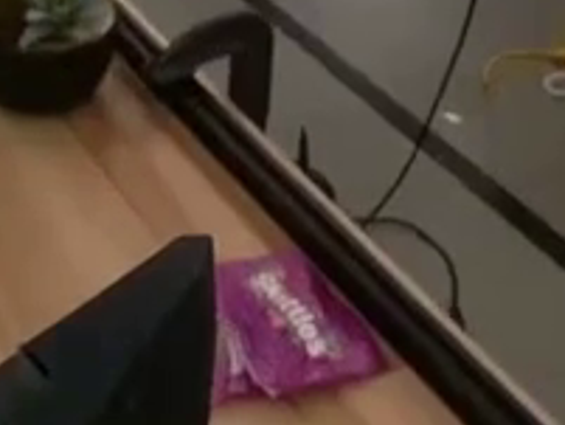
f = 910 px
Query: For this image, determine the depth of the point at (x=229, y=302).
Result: 0.472 m.
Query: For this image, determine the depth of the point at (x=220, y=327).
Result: 0.459 m.
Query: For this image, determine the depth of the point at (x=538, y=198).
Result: 1.990 m.
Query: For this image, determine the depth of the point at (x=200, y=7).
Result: 2.454 m.
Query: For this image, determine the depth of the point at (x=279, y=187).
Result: 0.543 m.
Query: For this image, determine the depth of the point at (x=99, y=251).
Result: 0.503 m.
